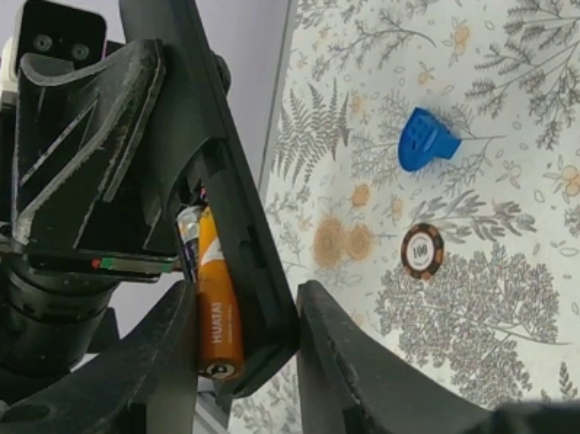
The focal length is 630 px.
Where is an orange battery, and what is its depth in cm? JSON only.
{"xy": [217, 302], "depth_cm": 14.0}
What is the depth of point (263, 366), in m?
0.14
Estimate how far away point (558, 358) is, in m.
0.35
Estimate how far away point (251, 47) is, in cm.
73.5
